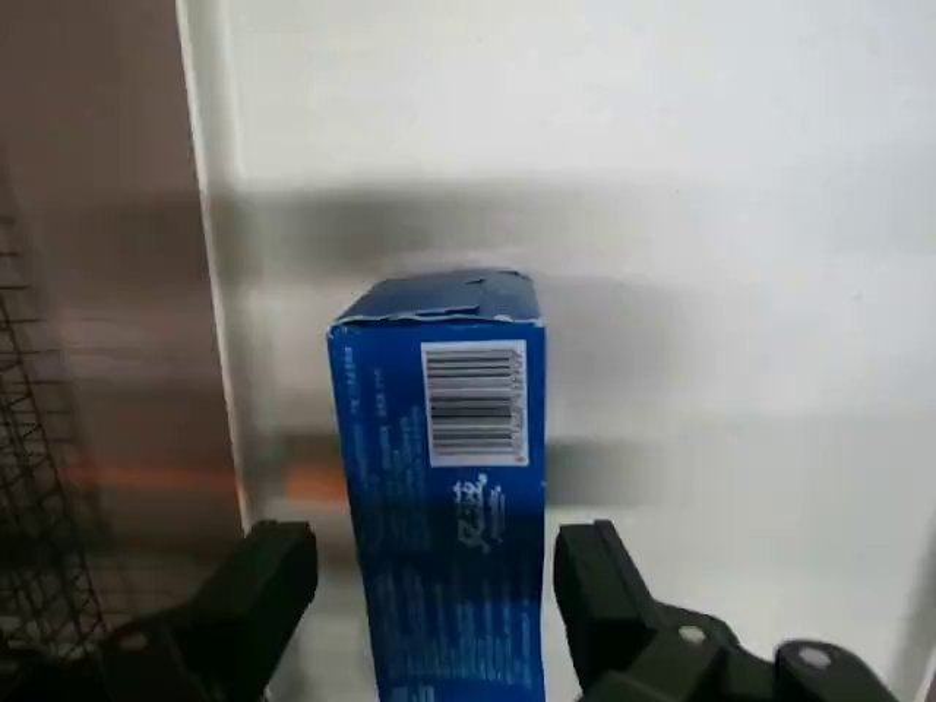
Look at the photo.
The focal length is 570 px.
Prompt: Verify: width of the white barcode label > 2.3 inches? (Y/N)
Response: N

